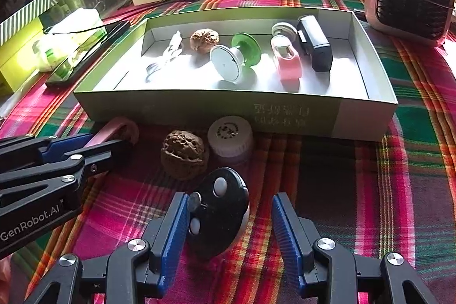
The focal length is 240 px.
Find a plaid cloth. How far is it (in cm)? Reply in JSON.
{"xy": [395, 201], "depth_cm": 11.4}
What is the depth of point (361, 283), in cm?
6.2
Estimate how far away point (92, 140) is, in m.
0.154
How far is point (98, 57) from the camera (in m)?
0.300
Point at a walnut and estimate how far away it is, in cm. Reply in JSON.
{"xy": [183, 150], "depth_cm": 13.2}
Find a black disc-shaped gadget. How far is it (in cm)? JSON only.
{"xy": [218, 208], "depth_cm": 10.5}
